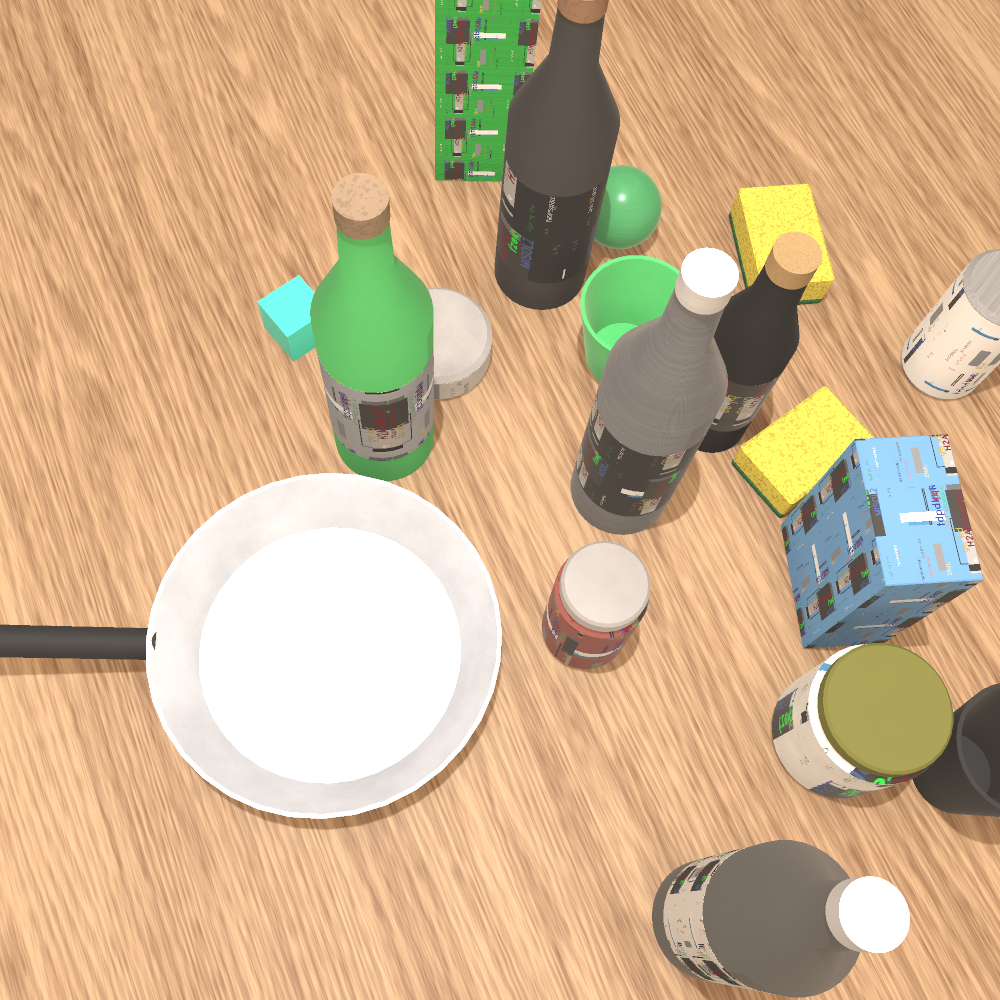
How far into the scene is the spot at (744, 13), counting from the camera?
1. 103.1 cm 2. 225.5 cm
1. 103.1 cm
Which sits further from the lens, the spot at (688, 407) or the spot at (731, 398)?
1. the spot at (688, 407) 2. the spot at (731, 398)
2. the spot at (731, 398)
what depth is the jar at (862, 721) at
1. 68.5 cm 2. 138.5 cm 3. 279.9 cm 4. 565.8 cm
1. 68.5 cm
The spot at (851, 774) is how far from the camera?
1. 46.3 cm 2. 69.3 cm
2. 69.3 cm
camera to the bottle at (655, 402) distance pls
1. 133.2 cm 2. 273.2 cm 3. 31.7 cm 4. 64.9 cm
4. 64.9 cm
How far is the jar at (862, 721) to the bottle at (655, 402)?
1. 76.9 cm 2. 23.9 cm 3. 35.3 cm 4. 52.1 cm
2. 23.9 cm
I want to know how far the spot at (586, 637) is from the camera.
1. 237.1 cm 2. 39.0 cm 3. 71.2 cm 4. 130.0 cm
3. 71.2 cm
